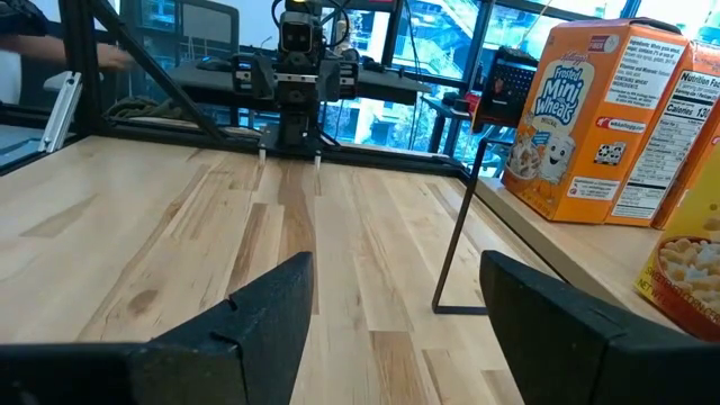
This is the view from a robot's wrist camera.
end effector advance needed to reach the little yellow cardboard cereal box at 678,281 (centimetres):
4.1
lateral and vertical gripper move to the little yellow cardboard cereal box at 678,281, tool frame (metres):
right 0.126; down 0.032
